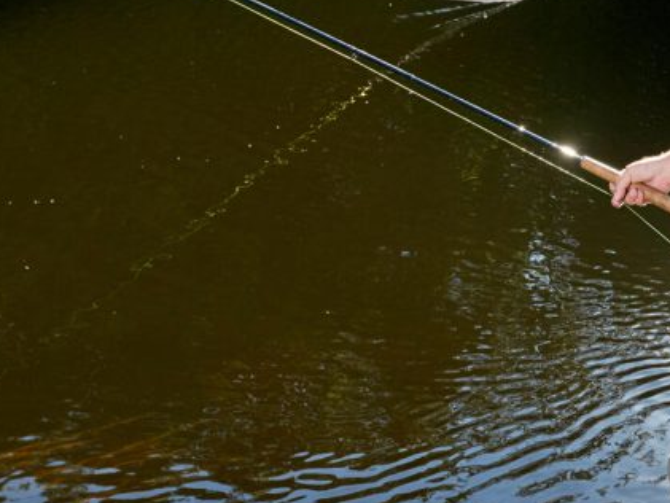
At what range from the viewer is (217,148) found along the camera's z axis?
7284 mm

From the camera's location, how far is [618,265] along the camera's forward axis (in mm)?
6000

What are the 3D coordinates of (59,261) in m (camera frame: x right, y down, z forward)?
(-1.09, 0.04, 6.14)

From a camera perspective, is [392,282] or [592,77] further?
[592,77]

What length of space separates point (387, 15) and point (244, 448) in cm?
544

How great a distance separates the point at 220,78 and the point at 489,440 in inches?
158

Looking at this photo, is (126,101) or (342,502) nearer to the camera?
(342,502)

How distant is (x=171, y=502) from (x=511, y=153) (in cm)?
336

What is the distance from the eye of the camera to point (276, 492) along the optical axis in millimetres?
4438

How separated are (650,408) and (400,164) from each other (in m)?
2.50

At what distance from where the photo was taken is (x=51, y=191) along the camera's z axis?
22.4 feet

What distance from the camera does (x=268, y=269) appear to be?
6.01 meters

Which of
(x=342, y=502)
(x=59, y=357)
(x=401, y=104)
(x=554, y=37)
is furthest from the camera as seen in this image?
(x=554, y=37)

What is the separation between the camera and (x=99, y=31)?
915 cm

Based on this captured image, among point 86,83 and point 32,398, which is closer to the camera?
point 32,398

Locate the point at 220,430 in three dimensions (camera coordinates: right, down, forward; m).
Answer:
(-0.36, 0.56, 4.82)

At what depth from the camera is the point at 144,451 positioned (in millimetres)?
4703

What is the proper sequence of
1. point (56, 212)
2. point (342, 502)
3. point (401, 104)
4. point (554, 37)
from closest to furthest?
1. point (342, 502)
2. point (56, 212)
3. point (401, 104)
4. point (554, 37)

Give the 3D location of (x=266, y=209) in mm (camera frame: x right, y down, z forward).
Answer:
(-293, -182, 6572)

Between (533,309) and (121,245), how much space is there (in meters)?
1.73

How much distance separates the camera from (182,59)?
8.57 metres

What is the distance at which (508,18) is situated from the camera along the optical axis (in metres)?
9.68

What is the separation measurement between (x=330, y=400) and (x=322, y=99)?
322 centimetres
